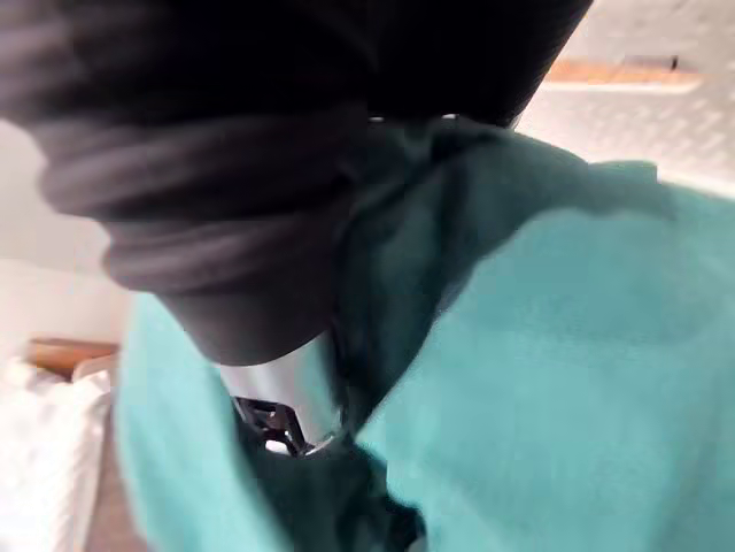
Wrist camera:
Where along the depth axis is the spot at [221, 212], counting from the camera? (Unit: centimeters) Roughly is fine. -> 5
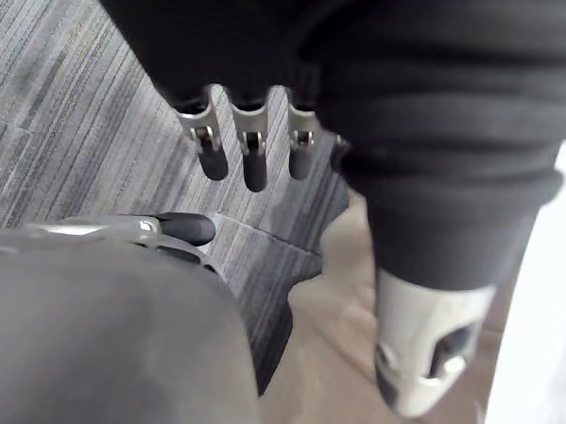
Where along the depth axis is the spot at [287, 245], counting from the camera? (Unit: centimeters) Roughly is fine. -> 65
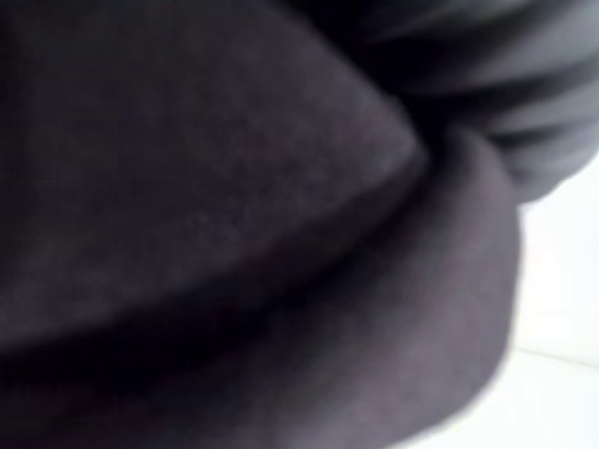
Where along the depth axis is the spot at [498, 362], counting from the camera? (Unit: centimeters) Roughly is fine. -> 8
